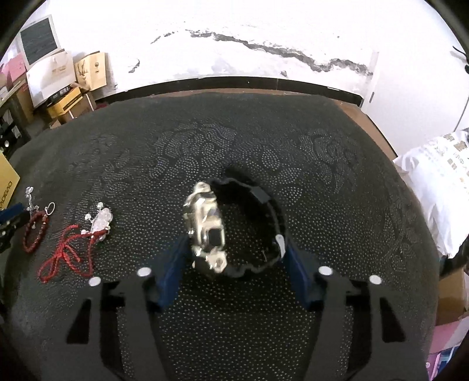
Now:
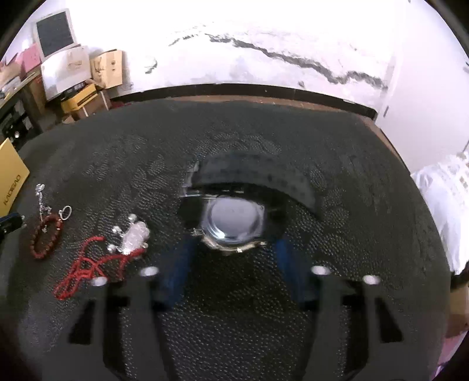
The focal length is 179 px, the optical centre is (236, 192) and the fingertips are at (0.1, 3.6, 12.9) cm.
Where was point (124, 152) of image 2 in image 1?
[98, 150]
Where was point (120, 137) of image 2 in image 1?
[95, 136]
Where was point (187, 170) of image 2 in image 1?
[147, 161]
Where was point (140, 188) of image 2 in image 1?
[108, 179]
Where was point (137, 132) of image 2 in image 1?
[111, 130]
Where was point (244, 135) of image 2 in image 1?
[202, 124]
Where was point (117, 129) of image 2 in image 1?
[94, 129]
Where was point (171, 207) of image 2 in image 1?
[130, 194]
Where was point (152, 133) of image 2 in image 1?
[123, 130]
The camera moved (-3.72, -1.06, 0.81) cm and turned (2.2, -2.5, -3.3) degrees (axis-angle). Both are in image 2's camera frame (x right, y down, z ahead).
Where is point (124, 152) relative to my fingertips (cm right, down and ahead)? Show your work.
Same point in image 1: (98, 150)
Lens distortion: too large to triangulate
Estimated depth ≈ 18.9 cm
Right of the camera ≈ -14.1 cm
Down from the camera ≈ -5.0 cm
Offset = (right, down, depth) - fingertips = (-14.1, -5.0, 18.9) - (0.1, 3.6, 12.9) = (-14.2, -8.6, 6.0) cm
If I closed now, would that point be between the fingertips? no
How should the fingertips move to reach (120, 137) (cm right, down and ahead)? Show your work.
Same point in image 1: (95, 136)
Lens distortion: too large to triangulate
Estimated depth ≈ 21.2 cm
Right of the camera ≈ -16.9 cm
Down from the camera ≈ -8.1 cm
Offset = (right, down, depth) - fingertips = (-16.9, -8.1, 21.2) - (0.1, 3.6, 12.9) = (-17.0, -11.7, 8.3) cm
If I closed now, would that point be between the fingertips? no
